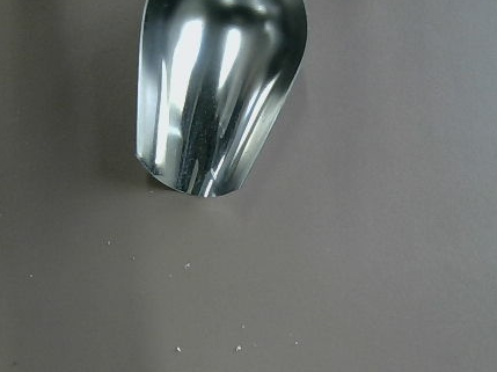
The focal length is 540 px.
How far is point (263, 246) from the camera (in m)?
0.353
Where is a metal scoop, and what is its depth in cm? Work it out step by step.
Pixel: (217, 73)
Edge pixels: (138, 73), (295, 79)
Size in pixels = sqrt((295 - 138)^2 + (79 - 73)^2) = 157 px
True size ≈ 9.3 cm
Distance from the camera = focal length * true size / size in pixels = 540 * 9.3 / 157 = 32.0 cm
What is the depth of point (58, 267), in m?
0.348
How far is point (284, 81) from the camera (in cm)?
32.2
